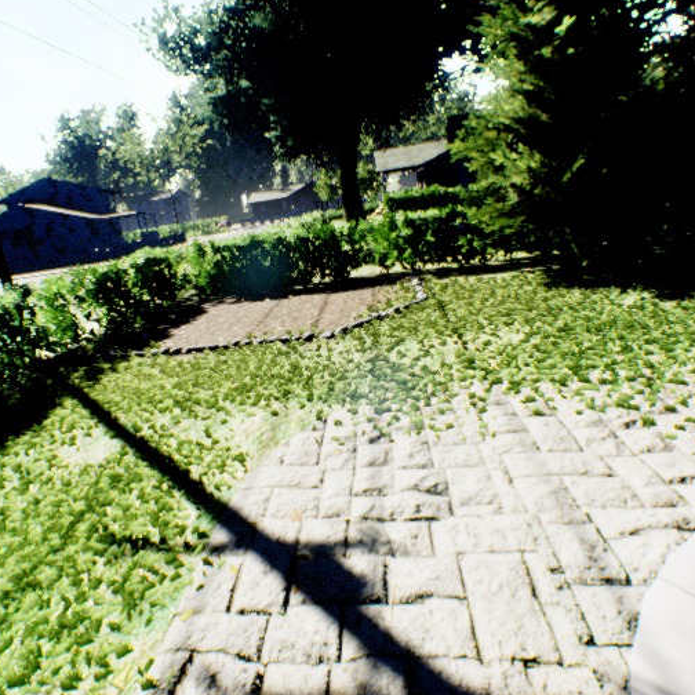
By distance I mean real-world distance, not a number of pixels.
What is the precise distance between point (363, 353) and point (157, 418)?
3327mm

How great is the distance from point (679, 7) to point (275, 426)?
11.4 m

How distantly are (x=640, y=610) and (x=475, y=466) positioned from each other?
5.30 feet

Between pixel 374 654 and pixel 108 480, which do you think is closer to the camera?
pixel 374 654

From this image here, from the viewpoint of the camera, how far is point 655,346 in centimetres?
636

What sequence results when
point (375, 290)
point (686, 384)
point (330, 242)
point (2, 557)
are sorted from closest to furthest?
1. point (2, 557)
2. point (686, 384)
3. point (375, 290)
4. point (330, 242)

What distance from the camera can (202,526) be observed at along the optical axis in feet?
12.7

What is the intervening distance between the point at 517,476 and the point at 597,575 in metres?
1.07

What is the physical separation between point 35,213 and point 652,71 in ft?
166

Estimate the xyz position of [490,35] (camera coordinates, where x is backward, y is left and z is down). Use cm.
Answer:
(-887, -287, -636)

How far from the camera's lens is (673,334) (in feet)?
21.5

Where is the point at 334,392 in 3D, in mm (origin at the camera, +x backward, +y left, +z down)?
(-6042, 202, 591)

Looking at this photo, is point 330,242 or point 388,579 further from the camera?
point 330,242

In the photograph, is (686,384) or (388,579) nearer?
(388,579)

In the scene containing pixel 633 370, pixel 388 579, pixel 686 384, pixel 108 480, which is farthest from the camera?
pixel 633 370

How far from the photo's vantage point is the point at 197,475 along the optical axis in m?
4.61

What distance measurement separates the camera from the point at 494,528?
3.52m

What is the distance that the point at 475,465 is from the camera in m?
4.28

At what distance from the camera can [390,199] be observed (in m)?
41.6

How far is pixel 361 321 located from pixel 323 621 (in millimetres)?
6482

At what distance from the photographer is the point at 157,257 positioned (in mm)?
12792

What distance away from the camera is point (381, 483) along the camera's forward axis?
13.7 ft

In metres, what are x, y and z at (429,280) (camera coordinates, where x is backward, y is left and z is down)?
(-12.16, -2.18, -1.86)
